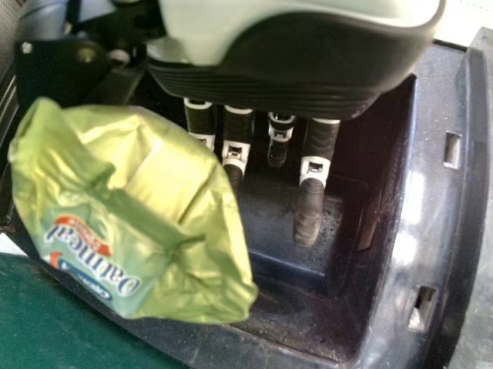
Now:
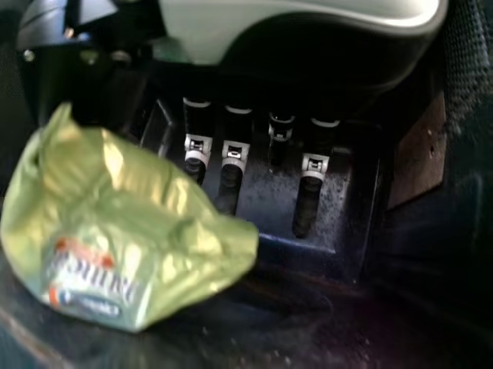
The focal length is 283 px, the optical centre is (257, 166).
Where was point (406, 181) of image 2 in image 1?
[366, 236]
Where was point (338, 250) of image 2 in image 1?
[327, 274]
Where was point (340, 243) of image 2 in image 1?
[329, 269]
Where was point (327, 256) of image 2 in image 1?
[319, 278]
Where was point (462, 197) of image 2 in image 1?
[372, 261]
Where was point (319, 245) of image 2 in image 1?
[313, 269]
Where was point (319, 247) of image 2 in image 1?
[313, 271]
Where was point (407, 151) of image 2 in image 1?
[370, 215]
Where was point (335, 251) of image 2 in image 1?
[324, 275]
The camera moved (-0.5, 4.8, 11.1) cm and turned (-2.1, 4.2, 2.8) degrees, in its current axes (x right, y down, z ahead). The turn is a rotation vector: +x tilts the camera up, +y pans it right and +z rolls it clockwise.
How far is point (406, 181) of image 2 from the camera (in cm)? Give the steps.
In image 1: (366, 236)
Lens distortion: too large to triangulate
Depth ≈ 17.5 cm
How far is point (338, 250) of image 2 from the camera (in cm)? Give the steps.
In image 1: (327, 274)
Lens distortion: too large to triangulate
Depth ≈ 27.4 cm
